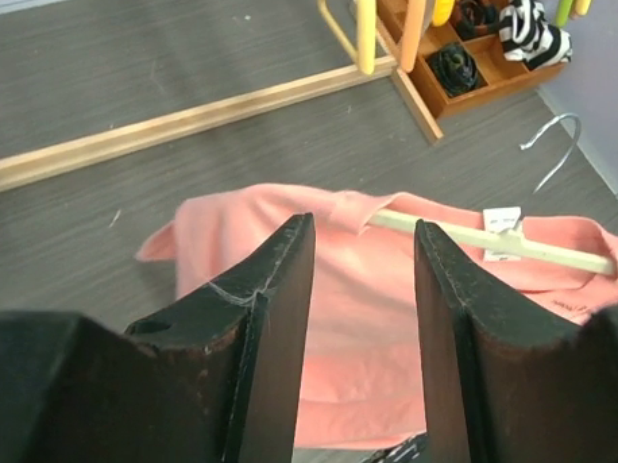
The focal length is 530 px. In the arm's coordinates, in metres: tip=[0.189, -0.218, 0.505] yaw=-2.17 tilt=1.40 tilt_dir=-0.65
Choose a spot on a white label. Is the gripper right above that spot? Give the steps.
White label: pixel (499, 220)
Spot straight below the gripper: (239, 401)
Offset right in the picture ≈ 0.127 m
Offset up in the picture ≈ 0.076 m
Picture right, in the arm's axes = (cos(yaw), sin(yaw)) = (cos(-2.17), sin(-2.17)) = (-0.564, -0.826)
Picture up, in the arm's axes = (-sin(yaw), cos(yaw)) = (0.826, -0.564)
Move = offset right · picture right + offset up · picture up = 0.127 · (-0.564, -0.826) + 0.076 · (0.826, -0.564) = (-0.009, -0.148) m
New position = tip + move = (0.189, -0.218) + (-0.009, -0.148) = (0.180, -0.366) m
Length of the move = √((-0.009)² + (-0.148)²) = 0.148 m
Lined up (within 0.02 m)? 0.148 ≥ 0.02, so no
